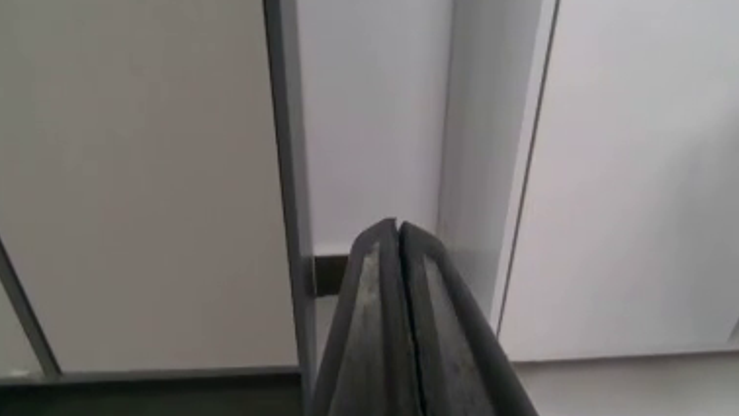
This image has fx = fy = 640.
As for the point at (536, 83) and the point at (585, 313), the farther away is the point at (585, 313).
The point at (562, 165) lies at roughly 392 mm from the camera.
The camera sees the point at (45, 157) at a depth of 364 mm.
By my estimate, the point at (264, 147) is 372 mm from the camera.
The point at (145, 352) appears at a camera distance of 461 mm.
Taking depth into account, the point at (264, 147) and the point at (585, 313) are 263 mm apart.
In this image, the depth of the point at (237, 227) is roughly 402 mm.
